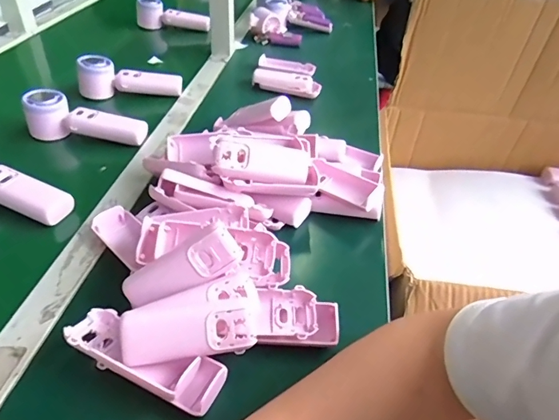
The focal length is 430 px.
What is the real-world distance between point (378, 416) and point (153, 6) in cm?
94.8

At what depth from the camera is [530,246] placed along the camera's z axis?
0.710m

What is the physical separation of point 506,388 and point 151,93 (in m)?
0.662

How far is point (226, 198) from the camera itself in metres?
0.470

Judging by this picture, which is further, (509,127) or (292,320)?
(509,127)

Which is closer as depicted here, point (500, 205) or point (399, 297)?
point (399, 297)

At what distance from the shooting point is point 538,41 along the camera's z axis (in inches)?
26.52

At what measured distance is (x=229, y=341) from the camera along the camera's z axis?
13.74 inches

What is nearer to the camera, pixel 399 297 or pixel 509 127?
pixel 399 297

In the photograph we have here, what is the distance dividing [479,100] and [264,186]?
477 mm

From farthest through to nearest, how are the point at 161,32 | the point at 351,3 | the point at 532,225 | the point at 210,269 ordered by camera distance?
1. the point at 351,3
2. the point at 161,32
3. the point at 532,225
4. the point at 210,269

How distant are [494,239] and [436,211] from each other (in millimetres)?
109

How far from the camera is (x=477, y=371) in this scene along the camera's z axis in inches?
10.65

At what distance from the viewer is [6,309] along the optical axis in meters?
0.432

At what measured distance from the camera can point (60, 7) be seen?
3.297 ft

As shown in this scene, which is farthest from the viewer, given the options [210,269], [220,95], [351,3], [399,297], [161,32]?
[351,3]

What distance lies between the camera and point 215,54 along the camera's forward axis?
87.2cm

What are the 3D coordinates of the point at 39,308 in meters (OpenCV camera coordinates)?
(-0.220, 0.090, 0.395)

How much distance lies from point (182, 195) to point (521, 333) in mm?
335

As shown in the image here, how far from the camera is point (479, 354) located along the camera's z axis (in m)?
0.272

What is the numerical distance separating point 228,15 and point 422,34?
14.62 inches

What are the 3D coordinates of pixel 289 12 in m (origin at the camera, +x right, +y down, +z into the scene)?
(0.023, -0.461, 1.009)

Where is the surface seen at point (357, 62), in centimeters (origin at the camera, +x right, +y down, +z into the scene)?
(16.3, -30.9, 90.4)
